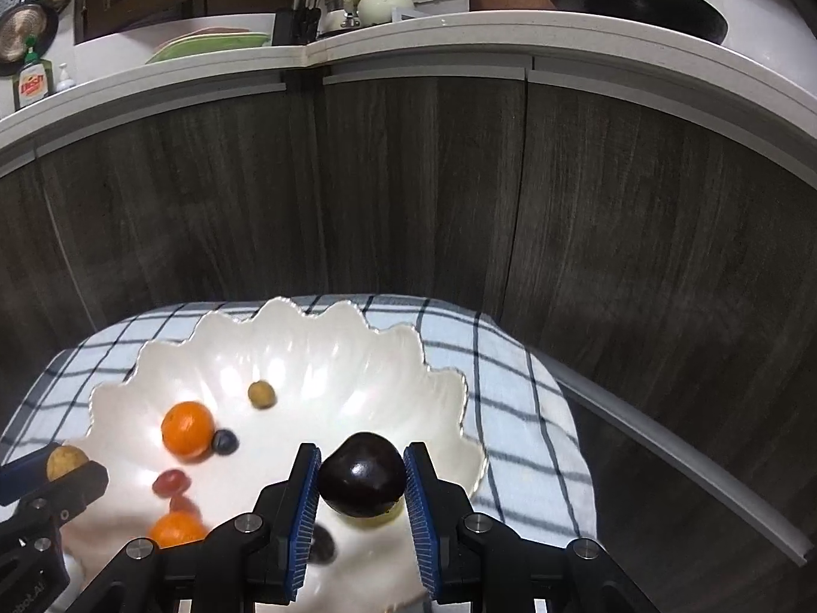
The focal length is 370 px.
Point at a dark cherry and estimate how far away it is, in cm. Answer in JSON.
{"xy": [361, 480], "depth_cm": 10.6}
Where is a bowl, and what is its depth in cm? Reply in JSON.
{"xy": [341, 377], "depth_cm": 29.7}
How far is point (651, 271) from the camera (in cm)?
26.1
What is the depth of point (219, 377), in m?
0.303
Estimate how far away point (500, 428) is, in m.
0.273
